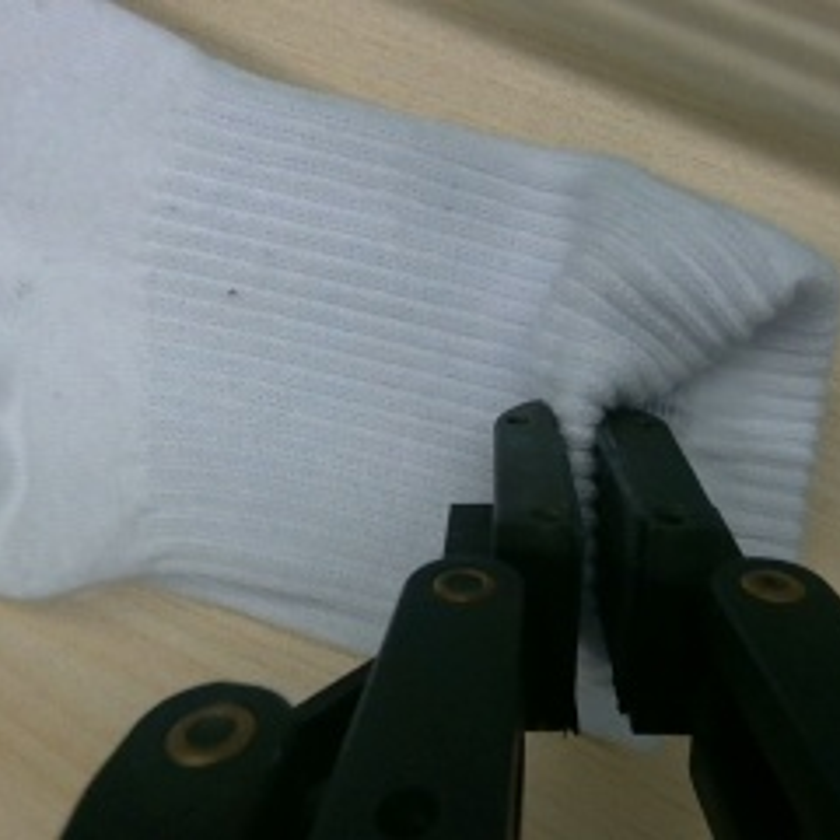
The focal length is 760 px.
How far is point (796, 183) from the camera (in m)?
0.116
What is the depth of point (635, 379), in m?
0.092
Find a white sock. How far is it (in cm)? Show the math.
Position in the image: (180, 292)
Opposite edges: (234, 608), (314, 96)
Size in pixels = √((314 - 234)² + (608 - 96)²) = 518 px
True size ≈ 6.9 cm
Distance = focal length · true size / size in pixels = 760 · 6.9 / 518 = 10.1 cm
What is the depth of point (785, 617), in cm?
6.5
